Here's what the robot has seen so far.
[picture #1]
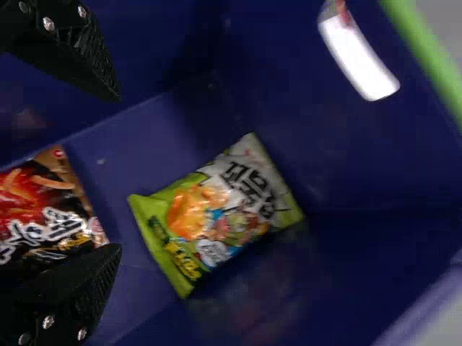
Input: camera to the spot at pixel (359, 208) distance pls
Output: 37.4 cm.
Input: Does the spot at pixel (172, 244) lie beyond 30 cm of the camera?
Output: Yes.
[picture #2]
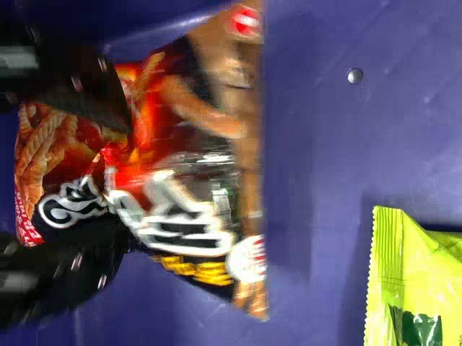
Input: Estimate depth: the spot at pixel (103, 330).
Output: 25.4 cm.
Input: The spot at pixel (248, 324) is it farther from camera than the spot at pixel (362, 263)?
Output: Yes.
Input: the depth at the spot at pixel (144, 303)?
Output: 23.6 cm.
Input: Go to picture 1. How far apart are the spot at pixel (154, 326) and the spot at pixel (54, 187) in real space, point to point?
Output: 23.3 cm.
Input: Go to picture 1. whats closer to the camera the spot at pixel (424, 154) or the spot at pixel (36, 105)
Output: The spot at pixel (424, 154).
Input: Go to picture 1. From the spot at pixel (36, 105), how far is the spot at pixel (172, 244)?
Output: 25.1 cm.
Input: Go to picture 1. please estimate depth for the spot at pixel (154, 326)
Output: 37.5 cm.
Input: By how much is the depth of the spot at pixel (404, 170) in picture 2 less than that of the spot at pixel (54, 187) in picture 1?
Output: 22.8 cm.
